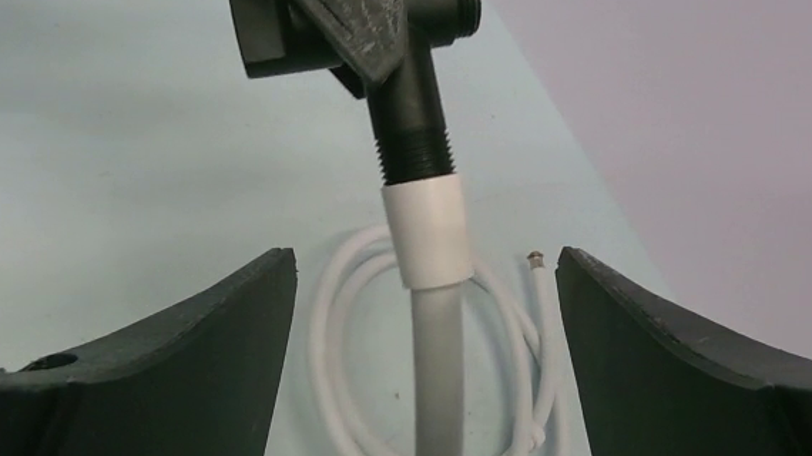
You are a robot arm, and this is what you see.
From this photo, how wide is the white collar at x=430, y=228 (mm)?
20 mm.
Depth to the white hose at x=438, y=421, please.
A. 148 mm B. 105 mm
A.
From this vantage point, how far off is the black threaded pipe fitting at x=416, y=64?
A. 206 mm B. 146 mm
B.
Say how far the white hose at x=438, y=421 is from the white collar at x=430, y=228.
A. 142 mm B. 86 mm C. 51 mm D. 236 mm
C.
